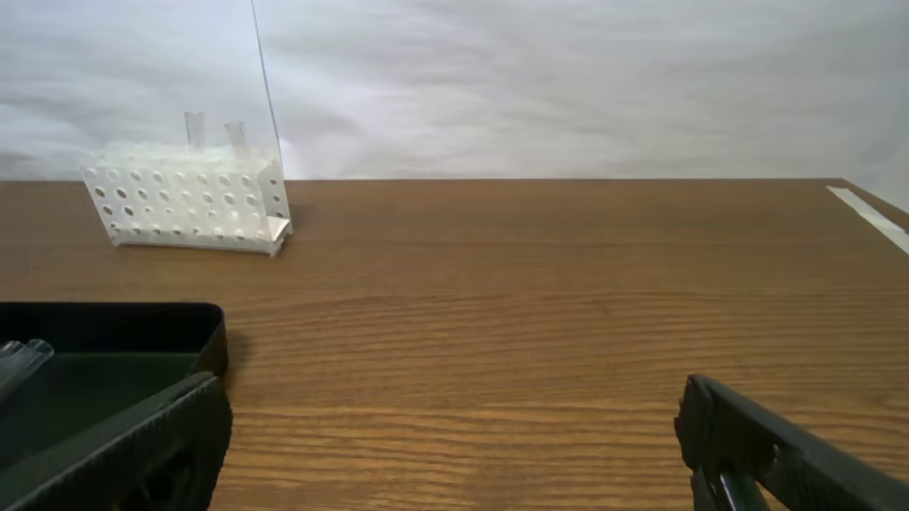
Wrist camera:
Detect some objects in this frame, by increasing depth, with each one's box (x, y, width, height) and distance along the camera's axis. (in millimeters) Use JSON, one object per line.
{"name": "black tray", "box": [0, 302, 227, 172], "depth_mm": 335}
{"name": "white test tube rack", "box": [82, 125, 211, 131], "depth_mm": 438}
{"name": "clear test tube", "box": [224, 122, 26, 37], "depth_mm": 571}
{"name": "clear test tube", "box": [185, 112, 20, 37], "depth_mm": 578}

